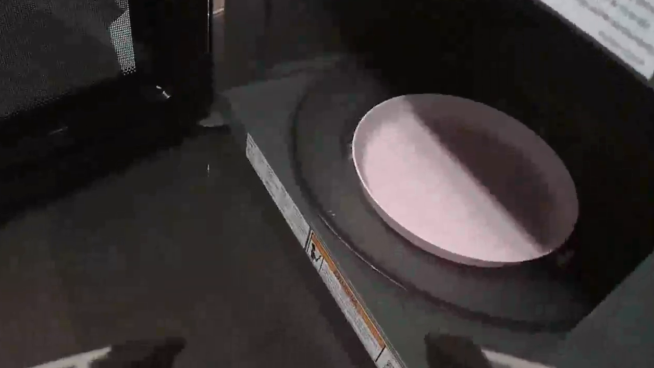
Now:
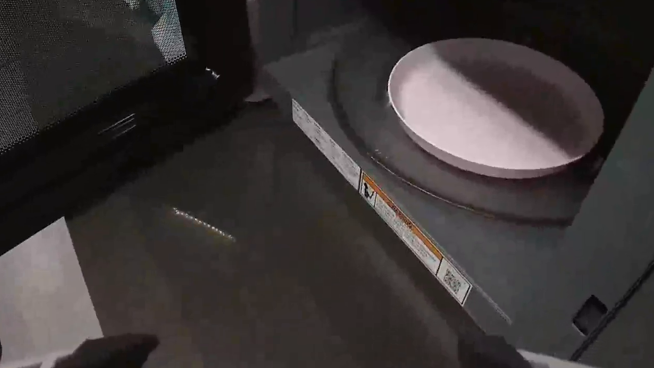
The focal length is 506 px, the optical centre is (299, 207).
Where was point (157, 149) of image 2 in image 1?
[89, 168]
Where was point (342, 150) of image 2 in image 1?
[292, 202]
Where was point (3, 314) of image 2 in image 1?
out of view
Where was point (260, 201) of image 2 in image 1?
[195, 244]
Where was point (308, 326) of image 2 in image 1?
out of view
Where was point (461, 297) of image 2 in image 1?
out of view
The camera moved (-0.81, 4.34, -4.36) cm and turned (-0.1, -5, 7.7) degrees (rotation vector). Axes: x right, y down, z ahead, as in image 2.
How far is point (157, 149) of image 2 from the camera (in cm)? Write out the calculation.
Same point in image 1: (89, 168)
Lens distortion: small
Corrected for the turn = (89, 168) rotated by (0.1, 5, -7.7) degrees = (136, 193)
Parallax in y = 193 - 149 = 44 px
Pixels from centre = 193 - 207 = -14 px
Depth = (focal length * move down - pixels from centre * move ahead) / parallax = (506 * 4.34 - (-14) * (-4.36)) / 44 = (2196.04 - 61.04) / 44 = 2135 / 44 = 48.5 cm
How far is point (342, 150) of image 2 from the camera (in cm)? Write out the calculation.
Same point in image 1: (292, 202)
Lens distortion: small
Corrected for the turn = (292, 202) rotated by (0.1, 5, -7.7) degrees = (335, 199)
Parallax in y = 199 - 150 = 49 px
Pixels from centre = 199 - 207 = -8 px
Depth = (focal length * move down - pixels from centre * move ahead) / parallax = (506 * 4.34 - (-8) * (-4.36)) / 49 = (2196.04 - 34.88) / 49 = 2161.16 / 49 = 44.1 cm
